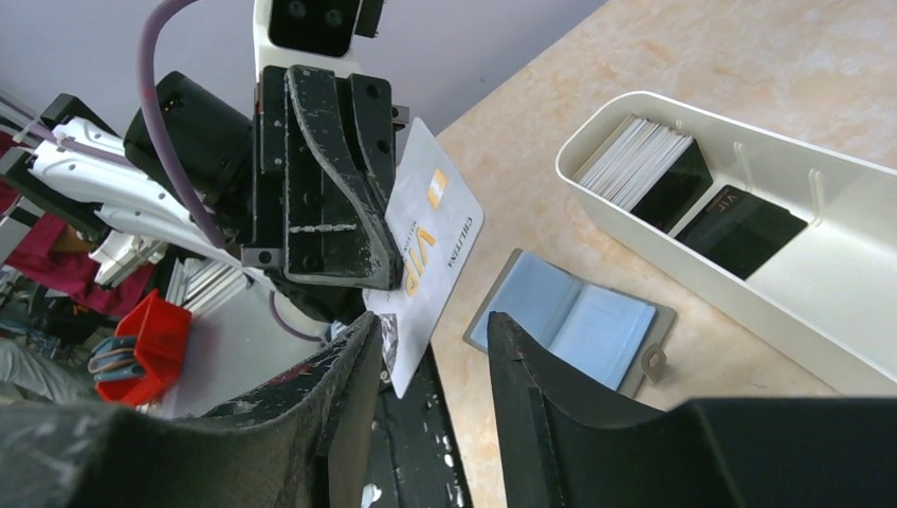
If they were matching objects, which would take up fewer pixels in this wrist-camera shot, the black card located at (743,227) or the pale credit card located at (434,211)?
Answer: the black card
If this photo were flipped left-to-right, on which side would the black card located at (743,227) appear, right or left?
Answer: left
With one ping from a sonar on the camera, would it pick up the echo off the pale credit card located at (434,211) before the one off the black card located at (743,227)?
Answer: yes
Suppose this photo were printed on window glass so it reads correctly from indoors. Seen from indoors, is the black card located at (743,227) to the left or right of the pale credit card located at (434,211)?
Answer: right
